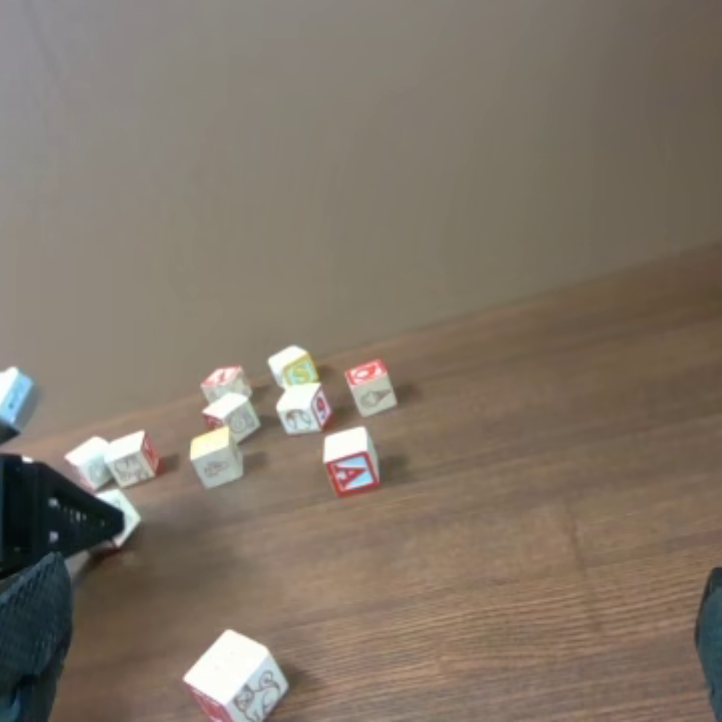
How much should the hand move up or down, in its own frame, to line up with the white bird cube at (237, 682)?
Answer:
6.9 in down
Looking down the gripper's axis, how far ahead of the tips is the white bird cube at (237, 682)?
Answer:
5.0 in
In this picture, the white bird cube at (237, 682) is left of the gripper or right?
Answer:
Left
